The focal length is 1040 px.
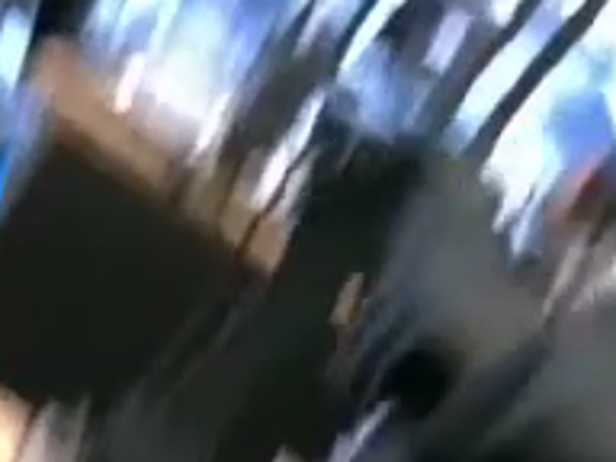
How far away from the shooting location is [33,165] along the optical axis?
194.8 cm

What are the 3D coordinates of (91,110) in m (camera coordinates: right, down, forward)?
(-0.425, -0.231, 2.033)

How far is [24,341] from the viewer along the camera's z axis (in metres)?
1.995

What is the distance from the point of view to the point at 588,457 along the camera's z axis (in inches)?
10.72

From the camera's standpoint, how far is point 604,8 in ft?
13.164

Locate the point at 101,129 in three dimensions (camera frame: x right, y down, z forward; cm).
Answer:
(-39.6, -18.9, 198.2)

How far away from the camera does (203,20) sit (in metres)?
4.167

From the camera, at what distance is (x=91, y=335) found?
77.79 inches

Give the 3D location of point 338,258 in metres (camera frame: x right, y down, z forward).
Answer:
(0.016, 0.017, 0.619)

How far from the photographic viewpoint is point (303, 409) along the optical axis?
25.87 inches

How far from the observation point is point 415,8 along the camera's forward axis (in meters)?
4.054

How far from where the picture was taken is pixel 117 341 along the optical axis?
1971mm
